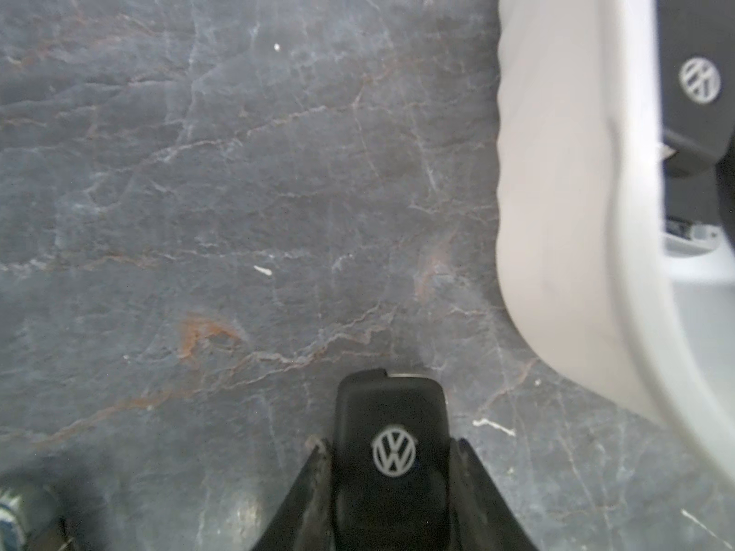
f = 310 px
Which of pixel x=673, y=45 and pixel x=68, y=152 is at the greater distance from the camera?
pixel x=68, y=152
Depth of the black car key seen at x=389, y=406 from the viewer in cm? A rough figure will do. Write numbers in words.
nine centimetres
From pixel x=330, y=520, how far is the black car key seen at x=389, y=406 in cm? A rough figure will do. Write numbers in words.
three centimetres
Now find how far pixel x=220, y=238 is from pixel x=696, y=102. I need it in cm. A rough figure will do. Write numbers in words.
fourteen centimetres
is pixel x=480, y=145 more distant from the lens than pixel x=330, y=520
yes
How far does pixel x=197, y=59 lie from the point of view of this shot in cm? A rough figure will do. Write numbers in words.
eleven centimetres
